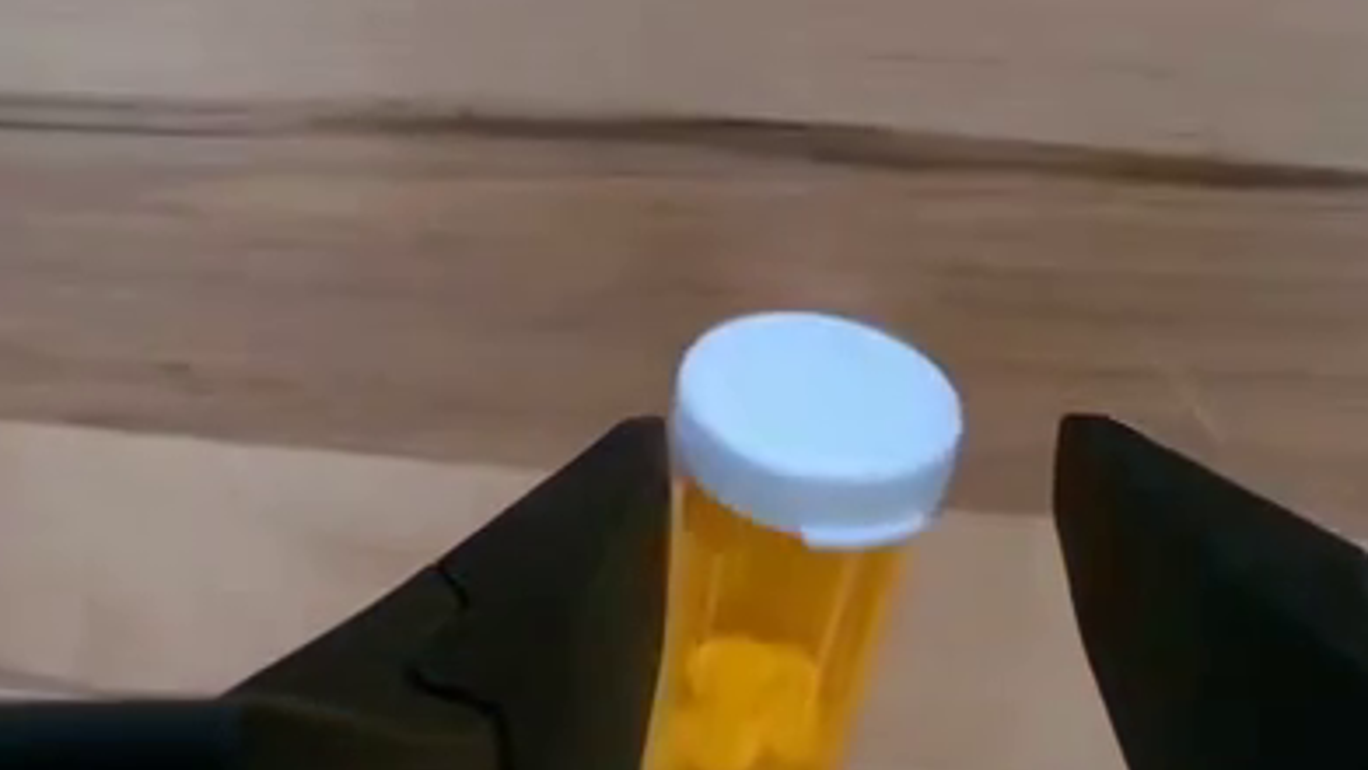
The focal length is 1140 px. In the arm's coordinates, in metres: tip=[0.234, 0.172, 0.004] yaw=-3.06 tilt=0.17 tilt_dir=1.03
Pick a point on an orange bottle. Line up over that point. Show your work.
Orange bottle: pixel (816, 411)
Where the gripper would land: (887, 371)
Error right in the picture: about -0.007 m
Error up in the picture: about 0.006 m, after correcting for the viewing angle (in raw pixels, the point is below the landing spot)
Picture right, in the arm's axes = (cos(yaw), sin(yaw)) = (cos(-3.06), sin(-3.06)) = (-0.997, -0.082)
Picture up, in the arm's axes = (-sin(yaw), cos(yaw)) = (0.082, -0.997)
Move = error right * picture right + error up * picture up = -0.007 * (-0.997, -0.082) + 0.006 * (0.082, -0.997) = (0.007, -0.005) m
Goal = tip + move = (0.234, 0.172) + (0.007, -0.005) = (0.241, 0.167) m
Length of the move = sqrt(0.007^2 + (-0.005)^2) = 0.009 m
Lined up to begin with (within 0.02 m)? 0.009 < 0.02, so yes
